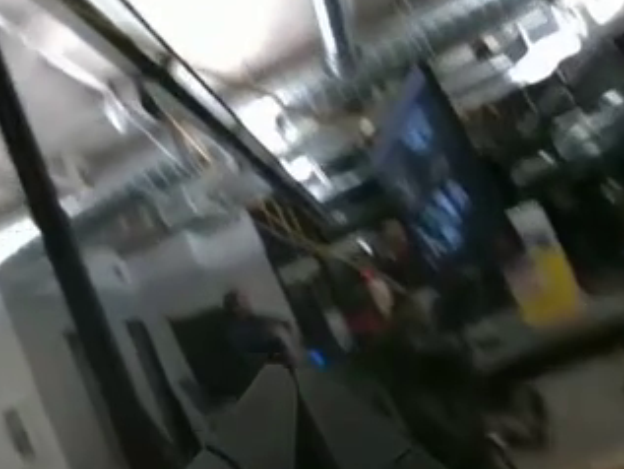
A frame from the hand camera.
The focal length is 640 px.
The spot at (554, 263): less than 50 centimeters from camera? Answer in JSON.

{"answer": false}

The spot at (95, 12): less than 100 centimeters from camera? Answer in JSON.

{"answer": false}

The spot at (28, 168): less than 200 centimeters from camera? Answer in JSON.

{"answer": true}

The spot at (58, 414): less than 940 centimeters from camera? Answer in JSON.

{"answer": true}

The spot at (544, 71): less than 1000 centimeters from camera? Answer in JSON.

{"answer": true}

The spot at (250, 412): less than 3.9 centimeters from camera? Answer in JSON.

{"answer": false}

